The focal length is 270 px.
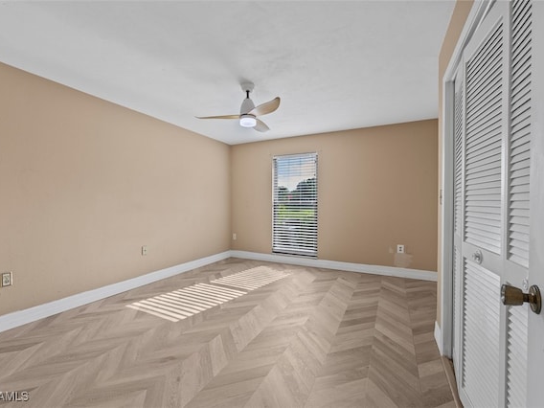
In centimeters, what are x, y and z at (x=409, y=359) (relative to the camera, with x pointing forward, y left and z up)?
(197, -100, -114)

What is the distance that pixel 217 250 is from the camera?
525cm

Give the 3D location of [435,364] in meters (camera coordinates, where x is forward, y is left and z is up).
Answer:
(1.91, -1.16, -1.14)

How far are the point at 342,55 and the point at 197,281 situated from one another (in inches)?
132

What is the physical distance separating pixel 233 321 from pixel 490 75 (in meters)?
2.58

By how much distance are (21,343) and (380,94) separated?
422 cm

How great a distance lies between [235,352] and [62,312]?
206cm

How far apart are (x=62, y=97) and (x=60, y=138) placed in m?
0.44

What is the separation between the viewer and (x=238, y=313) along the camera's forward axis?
2.78 metres

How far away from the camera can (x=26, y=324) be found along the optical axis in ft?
8.28

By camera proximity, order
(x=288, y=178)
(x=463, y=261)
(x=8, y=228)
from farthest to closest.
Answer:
(x=288, y=178) → (x=8, y=228) → (x=463, y=261)

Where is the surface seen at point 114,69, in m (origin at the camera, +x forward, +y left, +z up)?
(2.54, 1.51, 1.29)

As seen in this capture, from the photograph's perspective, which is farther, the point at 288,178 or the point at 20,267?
the point at 288,178

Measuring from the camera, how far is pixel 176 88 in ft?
9.62

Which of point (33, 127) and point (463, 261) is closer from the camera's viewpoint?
point (463, 261)

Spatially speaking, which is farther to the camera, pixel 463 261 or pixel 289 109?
pixel 289 109

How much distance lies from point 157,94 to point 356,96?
2327 millimetres

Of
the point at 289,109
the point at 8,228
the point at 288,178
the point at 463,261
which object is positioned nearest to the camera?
the point at 463,261

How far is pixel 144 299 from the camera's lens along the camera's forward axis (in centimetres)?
318

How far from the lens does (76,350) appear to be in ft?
6.87

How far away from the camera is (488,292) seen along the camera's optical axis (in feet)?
3.80

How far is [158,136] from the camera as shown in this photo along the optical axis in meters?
3.98

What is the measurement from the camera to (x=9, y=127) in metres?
2.44
